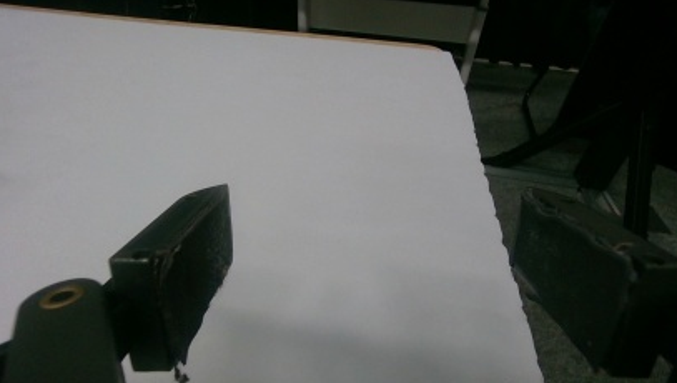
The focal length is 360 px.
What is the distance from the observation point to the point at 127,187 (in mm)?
192

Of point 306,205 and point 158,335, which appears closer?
point 158,335

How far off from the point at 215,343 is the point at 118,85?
0.24 metres

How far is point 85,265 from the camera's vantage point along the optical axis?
0.15 m

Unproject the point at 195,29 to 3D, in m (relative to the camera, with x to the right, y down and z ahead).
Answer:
(-0.160, -0.181, 0.399)

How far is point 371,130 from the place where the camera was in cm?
25.2

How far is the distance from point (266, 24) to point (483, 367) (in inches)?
79.40

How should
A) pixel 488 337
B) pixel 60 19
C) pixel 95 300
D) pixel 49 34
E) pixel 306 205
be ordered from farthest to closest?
pixel 60 19
pixel 49 34
pixel 306 205
pixel 488 337
pixel 95 300

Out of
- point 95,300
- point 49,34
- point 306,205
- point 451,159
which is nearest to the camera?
point 95,300

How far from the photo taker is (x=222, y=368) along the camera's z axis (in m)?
0.12

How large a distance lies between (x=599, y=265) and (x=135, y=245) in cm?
8.7

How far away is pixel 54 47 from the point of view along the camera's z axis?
336 millimetres

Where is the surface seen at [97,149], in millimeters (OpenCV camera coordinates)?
(-146, -26, 217)

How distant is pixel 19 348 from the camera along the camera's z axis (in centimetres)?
4.9

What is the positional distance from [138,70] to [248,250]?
0.23 meters

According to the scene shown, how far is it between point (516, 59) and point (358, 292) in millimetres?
2282

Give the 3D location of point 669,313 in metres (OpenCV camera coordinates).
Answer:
(0.058, 0.021, 0.064)

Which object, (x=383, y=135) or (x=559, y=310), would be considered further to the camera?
(x=383, y=135)

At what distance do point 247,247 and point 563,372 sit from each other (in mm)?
930

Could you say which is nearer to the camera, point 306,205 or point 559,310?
point 559,310

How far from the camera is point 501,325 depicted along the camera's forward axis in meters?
0.14

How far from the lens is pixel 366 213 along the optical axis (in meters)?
0.19

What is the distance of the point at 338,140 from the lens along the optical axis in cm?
23.9
